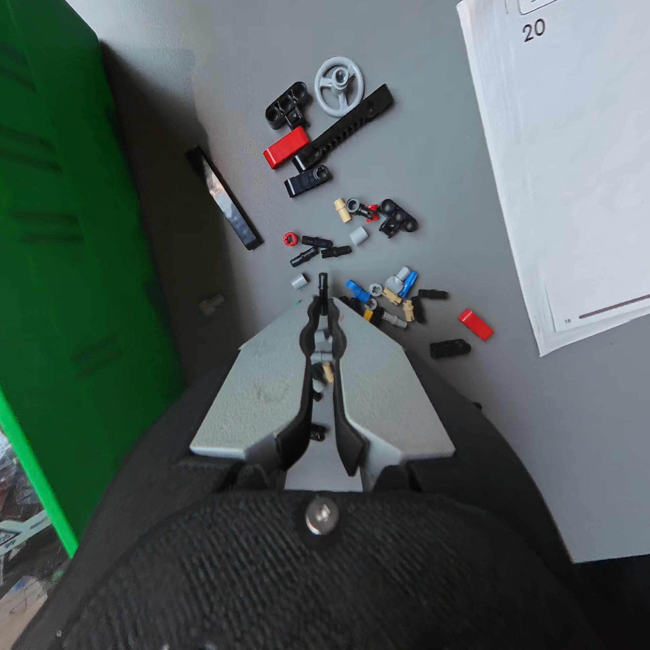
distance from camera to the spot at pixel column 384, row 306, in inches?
About 6.6 inches.

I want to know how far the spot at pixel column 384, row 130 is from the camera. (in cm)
About 13.8 centimeters.

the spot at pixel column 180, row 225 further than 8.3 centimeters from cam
Yes.

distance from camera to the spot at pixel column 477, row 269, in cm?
About 16.1 centimeters.

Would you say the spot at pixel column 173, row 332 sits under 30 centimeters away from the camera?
Yes.

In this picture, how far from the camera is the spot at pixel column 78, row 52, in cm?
About 11.1 centimeters.

